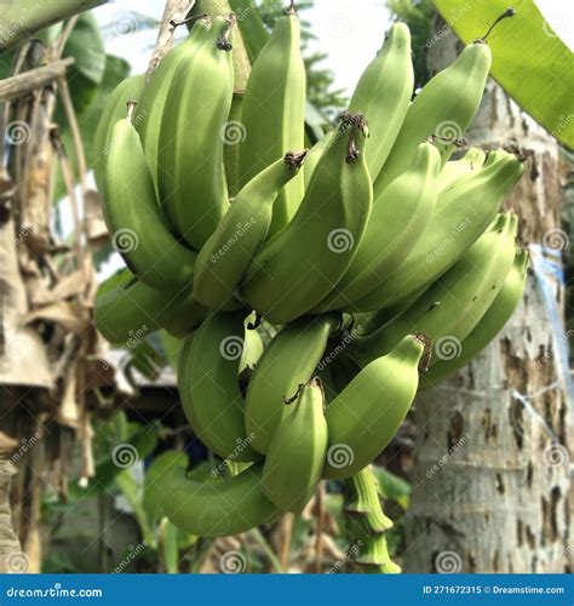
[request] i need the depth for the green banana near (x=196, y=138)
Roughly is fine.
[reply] approx. 945 millimeters
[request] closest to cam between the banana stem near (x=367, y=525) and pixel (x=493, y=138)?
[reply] the banana stem near (x=367, y=525)
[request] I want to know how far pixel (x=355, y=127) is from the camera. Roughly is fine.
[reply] approx. 898 millimeters
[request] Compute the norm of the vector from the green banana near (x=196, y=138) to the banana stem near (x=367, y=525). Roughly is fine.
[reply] approx. 319 millimeters
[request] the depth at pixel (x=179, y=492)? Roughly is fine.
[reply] approx. 985 millimeters
